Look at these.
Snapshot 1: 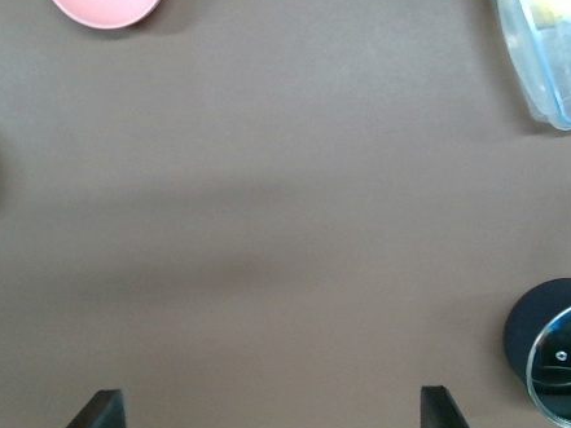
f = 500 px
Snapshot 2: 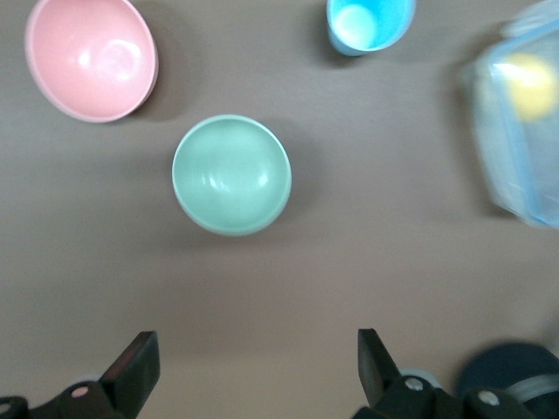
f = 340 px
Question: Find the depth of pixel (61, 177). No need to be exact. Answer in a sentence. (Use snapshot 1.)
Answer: The distance between the camera and pixel (61, 177) comes out to 627 mm.

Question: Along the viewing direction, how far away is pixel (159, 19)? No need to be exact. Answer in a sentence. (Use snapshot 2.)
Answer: The estimated depth of pixel (159, 19) from the camera is 389 mm.

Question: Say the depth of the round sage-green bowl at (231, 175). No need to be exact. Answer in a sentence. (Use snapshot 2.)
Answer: From where the picture was taken, the round sage-green bowl at (231, 175) is about 421 mm away.

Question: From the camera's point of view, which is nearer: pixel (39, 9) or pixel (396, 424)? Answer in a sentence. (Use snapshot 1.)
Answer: Between pixel (39, 9) and pixel (396, 424), the one more in the foreground is pixel (39, 9).

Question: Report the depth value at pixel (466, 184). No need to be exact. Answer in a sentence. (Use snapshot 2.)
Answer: Pixel (466, 184) has a depth from the camera of 424 mm.

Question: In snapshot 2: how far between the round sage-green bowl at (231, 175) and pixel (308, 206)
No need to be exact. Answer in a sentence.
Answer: The straight-line distance between the round sage-green bowl at (231, 175) and pixel (308, 206) is 106 mm.

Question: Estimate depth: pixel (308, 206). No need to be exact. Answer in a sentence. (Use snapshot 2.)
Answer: Pixel (308, 206) has a depth from the camera of 439 mm.

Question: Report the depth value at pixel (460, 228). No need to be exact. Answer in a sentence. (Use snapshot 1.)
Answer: The depth of pixel (460, 228) is 613 mm.

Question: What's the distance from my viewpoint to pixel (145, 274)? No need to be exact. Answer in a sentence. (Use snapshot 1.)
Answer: The picture puts pixel (145, 274) at a depth of 648 mm.

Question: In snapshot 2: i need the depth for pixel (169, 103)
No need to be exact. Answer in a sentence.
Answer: The distance between the lens and pixel (169, 103) is 412 mm.

